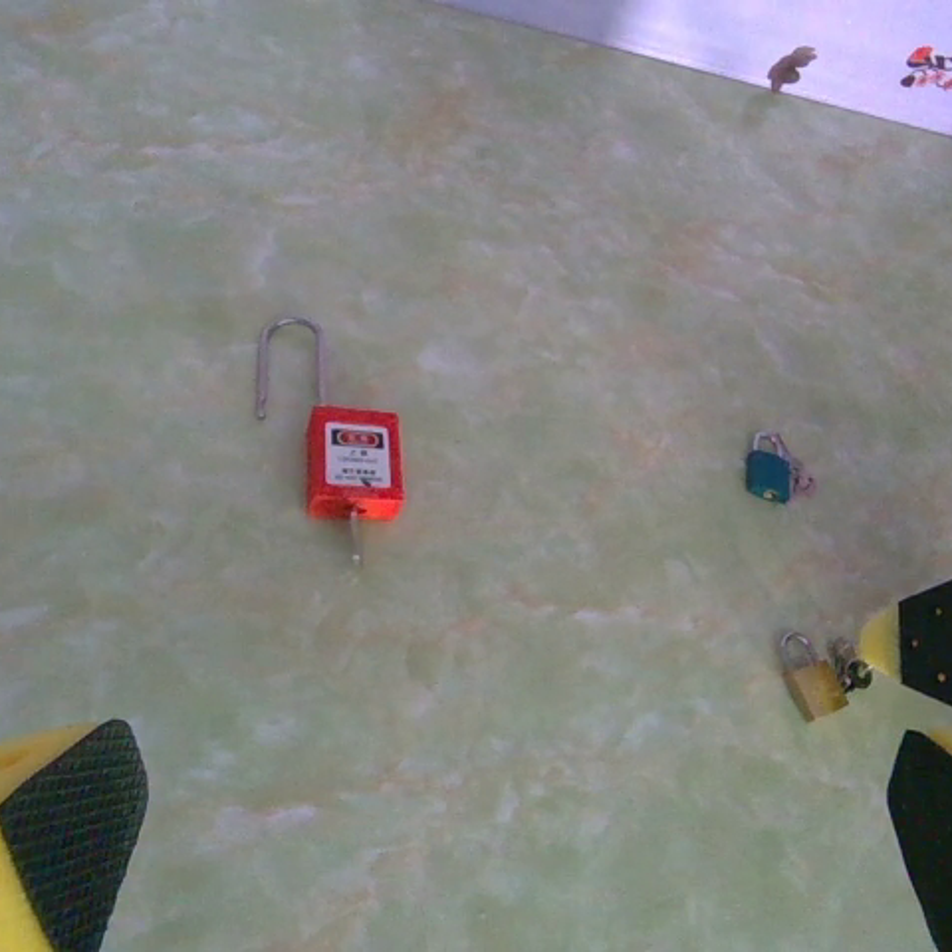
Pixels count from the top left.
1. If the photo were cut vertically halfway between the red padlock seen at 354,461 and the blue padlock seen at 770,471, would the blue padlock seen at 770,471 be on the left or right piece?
right
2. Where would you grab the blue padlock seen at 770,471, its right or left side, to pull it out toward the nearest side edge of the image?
right
